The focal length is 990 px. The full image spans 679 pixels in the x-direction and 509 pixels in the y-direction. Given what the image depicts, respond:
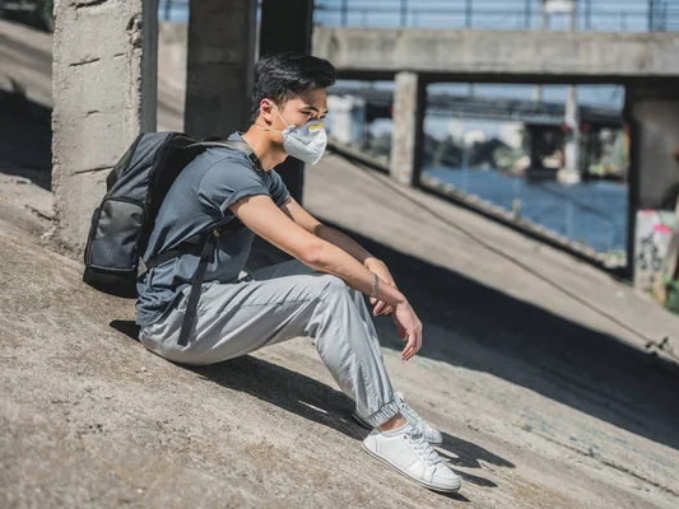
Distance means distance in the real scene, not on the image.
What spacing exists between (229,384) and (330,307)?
83cm

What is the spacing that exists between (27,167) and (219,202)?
15.3 ft

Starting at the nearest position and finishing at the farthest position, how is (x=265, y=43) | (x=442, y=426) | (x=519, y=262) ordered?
(x=442, y=426) < (x=265, y=43) < (x=519, y=262)

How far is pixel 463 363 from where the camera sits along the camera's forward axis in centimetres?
783

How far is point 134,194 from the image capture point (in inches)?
183

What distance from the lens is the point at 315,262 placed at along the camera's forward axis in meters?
4.07

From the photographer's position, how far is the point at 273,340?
428 centimetres

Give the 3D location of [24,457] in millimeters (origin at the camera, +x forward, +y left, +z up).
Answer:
(3223, 1018, -657)

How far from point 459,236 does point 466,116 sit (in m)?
42.9

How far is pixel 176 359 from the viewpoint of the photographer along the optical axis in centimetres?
452

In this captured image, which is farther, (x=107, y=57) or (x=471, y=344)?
(x=471, y=344)

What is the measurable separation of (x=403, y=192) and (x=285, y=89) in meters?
15.8

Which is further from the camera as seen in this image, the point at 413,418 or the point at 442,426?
the point at 442,426

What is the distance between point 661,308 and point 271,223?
15.4 metres

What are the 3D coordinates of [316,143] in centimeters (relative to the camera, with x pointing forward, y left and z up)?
(449, 10, 50)

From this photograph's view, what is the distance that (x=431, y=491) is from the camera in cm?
419

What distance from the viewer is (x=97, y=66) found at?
19.6ft

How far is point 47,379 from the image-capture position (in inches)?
154

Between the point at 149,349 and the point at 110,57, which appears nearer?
the point at 149,349

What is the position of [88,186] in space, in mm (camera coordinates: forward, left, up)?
(6038, 1522, 413)

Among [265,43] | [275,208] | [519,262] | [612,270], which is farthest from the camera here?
[612,270]

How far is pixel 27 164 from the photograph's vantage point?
8.47 m

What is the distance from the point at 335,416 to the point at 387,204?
13540mm
